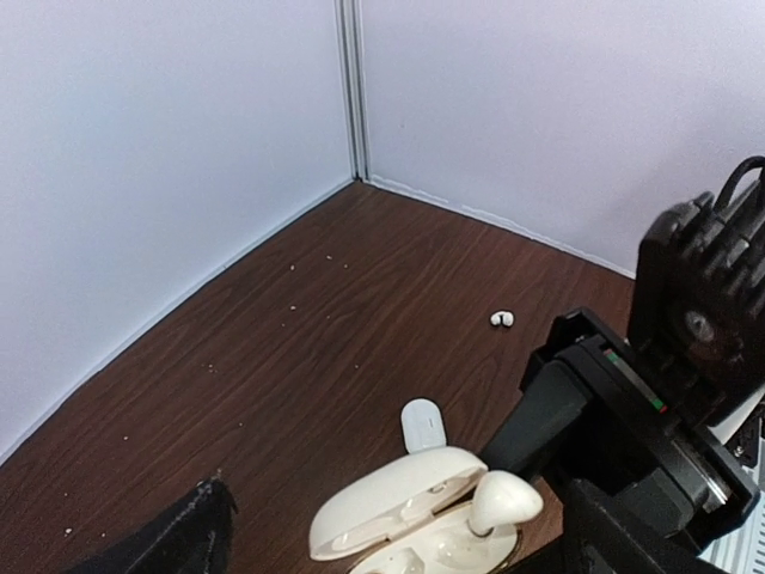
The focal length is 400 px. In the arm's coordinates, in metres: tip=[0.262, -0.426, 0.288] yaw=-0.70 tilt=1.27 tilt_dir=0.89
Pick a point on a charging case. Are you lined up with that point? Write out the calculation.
Charging case: pixel (399, 514)
Going straight down, the gripper lands at: (397, 510)
Error right in the picture ~ 0.001 m
Error up in the picture ~ 0.000 m
Picture right, in the arm's axes = (cos(yaw), sin(yaw)) = (cos(-0.70), sin(-0.70)) = (0.765, -0.644)
Picture up, in the arm's axes = (-sin(yaw), cos(yaw)) = (0.644, 0.765)
Move = error right * picture right + error up * picture up = 0.001 * (0.765, -0.644) + 0.000 * (0.644, 0.765) = (0.001, -0.001) m
New position = tip + move = (0.262, -0.426) + (0.001, -0.001) = (0.263, -0.427) m
Distance to move = sqrt(0.001**2 + (-0.001)**2) = 0.001 m
Lined up (within 0.02 m)? 0.001 < 0.02, so yes
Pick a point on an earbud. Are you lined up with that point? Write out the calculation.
Earbud: pixel (506, 499)
Going straight down, the gripper lands at: (397, 510)
Error right in the picture ~ 0.028 m
Error up in the picture ~ 0.000 m
Picture right, in the arm's axes = (cos(yaw), sin(yaw)) = (cos(-0.70), sin(-0.70)) = (0.765, -0.644)
Picture up, in the arm's axes = (-sin(yaw), cos(yaw)) = (0.644, 0.765)
Move = error right * picture right + error up * picture up = 0.028 * (0.765, -0.644) + 0.000 * (0.644, 0.765) = (0.021, -0.018) m
New position = tip + move = (0.262, -0.426) + (0.021, -0.018) = (0.283, -0.444) m
Distance to move = sqrt(0.021**2 + (-0.018)**2) = 0.028 m
Lined up (within 0.02 m)? 0.028 >= 0.02, so no
